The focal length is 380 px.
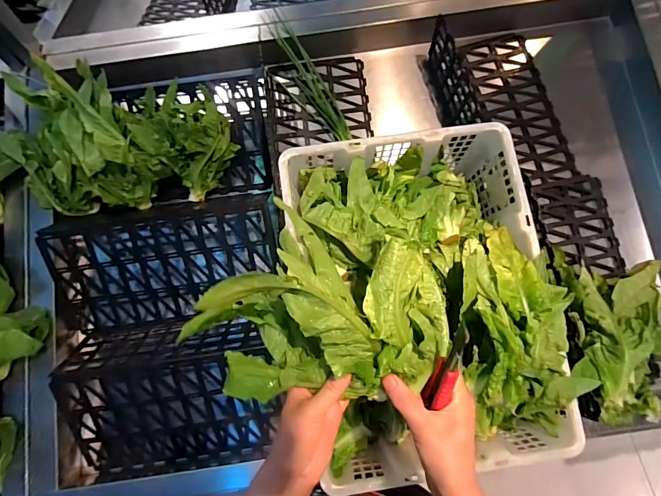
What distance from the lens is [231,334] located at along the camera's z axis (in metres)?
0.632

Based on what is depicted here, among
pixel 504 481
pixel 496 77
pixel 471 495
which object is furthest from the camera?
pixel 504 481

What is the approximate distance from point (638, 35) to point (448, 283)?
64.1cm

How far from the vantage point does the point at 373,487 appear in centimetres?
48.5

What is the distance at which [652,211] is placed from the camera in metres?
0.729

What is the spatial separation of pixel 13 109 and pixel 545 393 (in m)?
0.983

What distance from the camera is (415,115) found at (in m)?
0.753

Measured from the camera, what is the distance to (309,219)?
525mm

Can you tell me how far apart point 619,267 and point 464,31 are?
1.857 ft

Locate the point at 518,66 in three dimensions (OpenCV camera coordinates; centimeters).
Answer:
(36.8, -35.6, 75.1)

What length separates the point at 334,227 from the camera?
52.0 centimetres

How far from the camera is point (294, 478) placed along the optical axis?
0.356 m

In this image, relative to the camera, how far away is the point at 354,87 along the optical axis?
0.752 metres

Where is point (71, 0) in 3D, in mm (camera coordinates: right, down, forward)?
(-584, -559, 863)

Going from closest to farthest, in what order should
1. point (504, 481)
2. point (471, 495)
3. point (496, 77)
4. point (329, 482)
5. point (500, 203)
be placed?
1. point (471, 495)
2. point (329, 482)
3. point (500, 203)
4. point (496, 77)
5. point (504, 481)

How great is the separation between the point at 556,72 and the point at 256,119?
2.091 feet

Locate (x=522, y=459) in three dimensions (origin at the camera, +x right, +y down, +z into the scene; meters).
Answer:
(0.243, 0.268, 0.484)

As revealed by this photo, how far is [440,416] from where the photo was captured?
35.4cm

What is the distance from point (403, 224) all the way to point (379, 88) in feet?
1.171

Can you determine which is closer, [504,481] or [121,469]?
[121,469]

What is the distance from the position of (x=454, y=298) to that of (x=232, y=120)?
484mm

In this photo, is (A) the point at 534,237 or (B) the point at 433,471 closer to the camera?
(B) the point at 433,471

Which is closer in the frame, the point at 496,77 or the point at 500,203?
the point at 500,203
